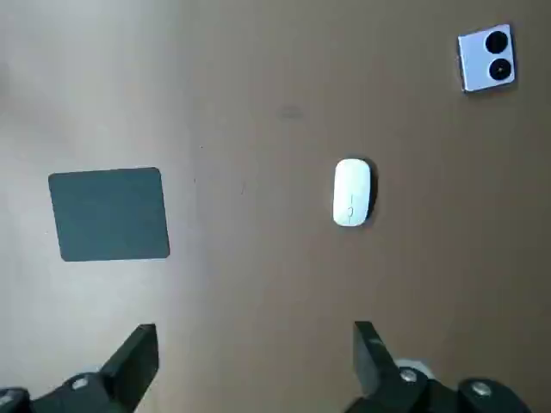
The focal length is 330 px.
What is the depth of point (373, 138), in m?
0.55
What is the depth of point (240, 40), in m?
0.53
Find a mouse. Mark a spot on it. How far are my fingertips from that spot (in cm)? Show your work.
Where the fingertips would meet: pixel (258, 324), depth ~ 15.6 cm
Mouse: pixel (352, 192), depth ~ 54.2 cm
Ahead = object depth - fingertip depth = 54.2 - 15.6 = 38.6 cm
Right of the fingertips ~ 13.2 cm
Down from the fingertips ~ -8.0 cm
Straight-line distance = sqrt(ahead**2 + right**2 + down**2) = sqrt(38.6**2 + 13.2**2 + (-8.0)**2) = 41.6 cm
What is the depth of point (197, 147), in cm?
56.5
